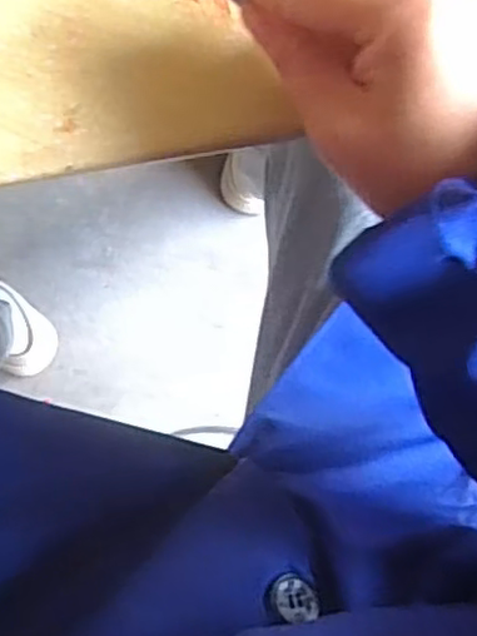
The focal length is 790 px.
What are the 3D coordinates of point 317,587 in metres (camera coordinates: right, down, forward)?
(0.031, 0.106, 0.330)

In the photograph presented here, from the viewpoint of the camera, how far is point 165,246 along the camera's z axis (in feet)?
3.181

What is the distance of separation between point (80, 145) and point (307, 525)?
18.3 cm

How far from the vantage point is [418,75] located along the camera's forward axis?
0.707 ft

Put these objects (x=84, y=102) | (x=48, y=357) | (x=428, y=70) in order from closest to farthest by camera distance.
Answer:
(x=428, y=70), (x=84, y=102), (x=48, y=357)

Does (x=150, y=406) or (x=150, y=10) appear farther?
(x=150, y=406)

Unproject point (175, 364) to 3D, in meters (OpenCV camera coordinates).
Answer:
(-0.076, 0.054, 0.963)

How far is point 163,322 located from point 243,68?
0.695m

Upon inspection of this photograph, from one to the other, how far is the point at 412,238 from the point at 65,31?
0.151 meters

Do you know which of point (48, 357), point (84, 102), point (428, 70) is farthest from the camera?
point (48, 357)

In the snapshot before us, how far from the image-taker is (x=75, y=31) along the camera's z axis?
0.919 ft

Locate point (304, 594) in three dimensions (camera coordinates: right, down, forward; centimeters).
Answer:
(2.6, 10.7, 32.6)

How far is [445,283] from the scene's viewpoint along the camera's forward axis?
24.7cm

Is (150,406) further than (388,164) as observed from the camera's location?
Yes

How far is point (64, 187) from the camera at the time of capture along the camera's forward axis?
960 mm

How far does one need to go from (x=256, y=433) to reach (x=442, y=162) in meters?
0.245

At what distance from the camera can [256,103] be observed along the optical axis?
0.287 meters

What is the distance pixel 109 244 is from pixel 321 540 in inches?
27.01

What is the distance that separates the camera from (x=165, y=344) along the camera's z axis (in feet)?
3.175

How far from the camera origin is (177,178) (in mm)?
961

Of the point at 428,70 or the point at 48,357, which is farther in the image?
the point at 48,357

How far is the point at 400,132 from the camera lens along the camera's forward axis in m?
0.223

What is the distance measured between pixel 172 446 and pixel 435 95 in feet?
0.855
